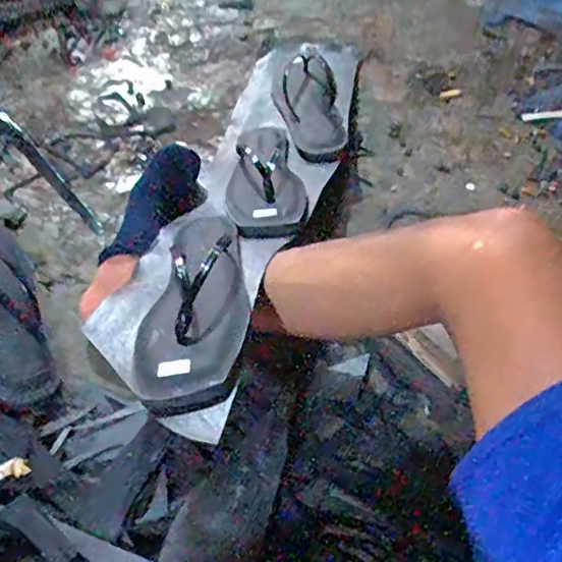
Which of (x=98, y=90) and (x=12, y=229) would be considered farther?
(x=98, y=90)

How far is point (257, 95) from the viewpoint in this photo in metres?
0.869

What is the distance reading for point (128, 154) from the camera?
82.5 cm

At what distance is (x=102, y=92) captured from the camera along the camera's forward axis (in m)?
0.897

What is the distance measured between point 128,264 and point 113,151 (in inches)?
11.52

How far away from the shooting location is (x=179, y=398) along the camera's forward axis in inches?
16.87

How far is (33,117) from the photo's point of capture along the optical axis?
2.806 feet

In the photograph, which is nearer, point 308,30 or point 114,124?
point 114,124

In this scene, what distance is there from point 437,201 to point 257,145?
0.247m

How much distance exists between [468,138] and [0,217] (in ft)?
2.075

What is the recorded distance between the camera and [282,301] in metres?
0.529

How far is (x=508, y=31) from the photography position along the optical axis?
3.316 ft

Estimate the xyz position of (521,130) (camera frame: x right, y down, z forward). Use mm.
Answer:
(336, -209, 811)

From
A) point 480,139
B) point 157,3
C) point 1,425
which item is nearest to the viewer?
point 1,425

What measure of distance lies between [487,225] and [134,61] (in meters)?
0.699

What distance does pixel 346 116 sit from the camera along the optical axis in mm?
818

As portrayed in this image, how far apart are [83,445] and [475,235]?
41.5cm

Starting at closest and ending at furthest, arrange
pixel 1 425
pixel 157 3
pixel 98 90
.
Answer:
pixel 1 425, pixel 98 90, pixel 157 3

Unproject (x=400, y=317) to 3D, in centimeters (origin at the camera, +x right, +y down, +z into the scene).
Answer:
(10.3, 3.1, 49.9)

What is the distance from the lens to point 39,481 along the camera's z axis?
21.45 inches

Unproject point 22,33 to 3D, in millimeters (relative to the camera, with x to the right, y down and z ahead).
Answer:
(-415, -399, 936)

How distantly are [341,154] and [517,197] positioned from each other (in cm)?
23.1

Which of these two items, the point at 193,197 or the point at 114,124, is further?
the point at 114,124
